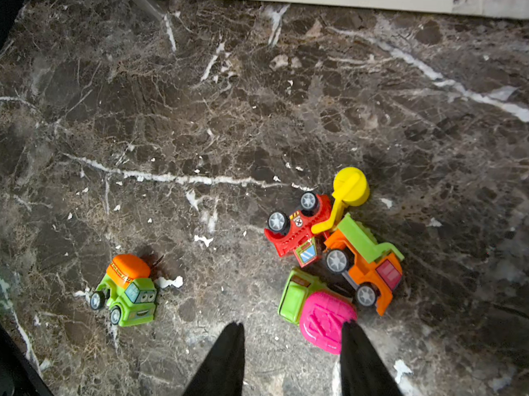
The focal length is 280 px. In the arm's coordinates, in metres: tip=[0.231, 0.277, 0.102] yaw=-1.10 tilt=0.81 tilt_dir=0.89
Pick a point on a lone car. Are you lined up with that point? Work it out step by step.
Lone car: at (127, 291)
Where the gripper would land, going straight down: (332, 305)
Offset right in the picture ≈ -0.160 m
Offset up in the picture ≈ -0.002 m
Picture right, in the arm's axes = (cos(yaw), sin(yaw)) = (cos(-1.10), sin(-1.10)) = (0.454, -0.891)
Picture up, in the arm's axes = (-sin(yaw), cos(yaw)) = (0.891, 0.454)
Move = offset right * picture right + offset up * picture up = -0.160 * (0.454, -0.891) + (-0.002) * (0.891, 0.454) = (-0.074, 0.142) m
New position = tip + move = (0.231, 0.277) + (-0.074, 0.142) = (0.157, 0.419) m
Distance to move = sqrt((-0.074)^2 + 0.142^2) = 0.160 m
Lined up (within 0.02 m)? 0.160 >= 0.02, so no
